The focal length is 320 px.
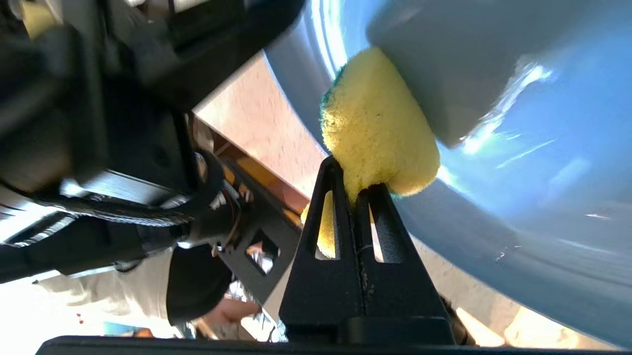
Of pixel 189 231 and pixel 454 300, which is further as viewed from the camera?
pixel 189 231

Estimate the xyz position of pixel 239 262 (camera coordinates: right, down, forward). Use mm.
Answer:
(-124, 133, 508)

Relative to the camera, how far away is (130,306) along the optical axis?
3.053ft

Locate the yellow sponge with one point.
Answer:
(377, 128)

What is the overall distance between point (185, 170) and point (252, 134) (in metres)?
0.283

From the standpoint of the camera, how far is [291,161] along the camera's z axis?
1.270 feet

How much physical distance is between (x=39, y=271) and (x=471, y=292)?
15.47 inches

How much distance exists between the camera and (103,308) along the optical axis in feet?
3.096

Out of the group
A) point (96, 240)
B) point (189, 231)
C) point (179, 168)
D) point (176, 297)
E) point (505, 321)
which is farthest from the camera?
point (176, 297)

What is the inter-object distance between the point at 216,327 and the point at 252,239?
1.679 meters

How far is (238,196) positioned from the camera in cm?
49.6

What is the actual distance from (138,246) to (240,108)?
208 mm

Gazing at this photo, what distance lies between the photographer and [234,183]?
50.7cm

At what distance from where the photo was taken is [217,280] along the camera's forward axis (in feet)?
3.404

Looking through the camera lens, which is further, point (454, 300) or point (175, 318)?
point (175, 318)

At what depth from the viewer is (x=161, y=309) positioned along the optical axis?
3.040 feet

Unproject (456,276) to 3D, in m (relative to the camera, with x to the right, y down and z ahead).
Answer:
(0.124, 0.087, 0.283)

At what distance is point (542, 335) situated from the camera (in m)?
0.247
